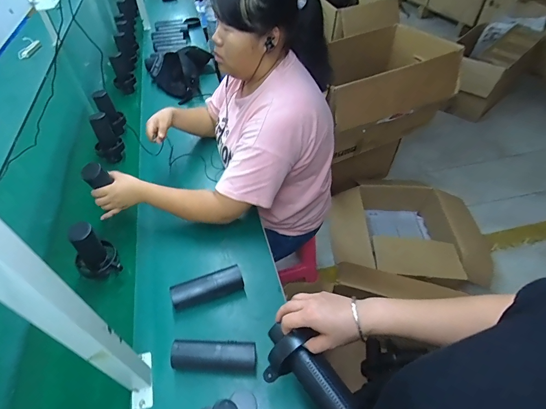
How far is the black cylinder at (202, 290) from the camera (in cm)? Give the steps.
Opposite edges: (171, 300), (242, 276)
Real size ≈ 17.0 cm
Apparent size = √((242 - 171)² + (300 - 276)²) = 75 px
Focal length ≈ 320 px
Depth = focal length × real size / apparent size = 320 × 17.0 / 75 = 72.5 cm
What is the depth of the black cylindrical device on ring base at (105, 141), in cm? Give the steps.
Opposite edges: (95, 113), (116, 163)
Real size ≈ 17.5 cm
Apparent size = √((116 - 95)² + (163 - 113)²) = 54 px
Depth = focal length × real size / apparent size = 320 × 17.5 / 54 = 103.7 cm
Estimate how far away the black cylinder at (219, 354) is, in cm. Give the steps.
Opposite edges: (170, 354), (257, 358)
Real size ≈ 17.0 cm
Apparent size = √((257 - 170)² + (358 - 354)²) = 87 px
Depth = focal length × real size / apparent size = 320 × 17.0 / 87 = 62.5 cm
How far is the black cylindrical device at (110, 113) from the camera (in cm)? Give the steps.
Opposite edges: (95, 91), (124, 132)
Real size ≈ 18.1 cm
Apparent size = √((124 - 95)² + (132 - 91)²) = 50 px
Depth = focal length × real size / apparent size = 320 × 18.1 / 50 = 115.8 cm
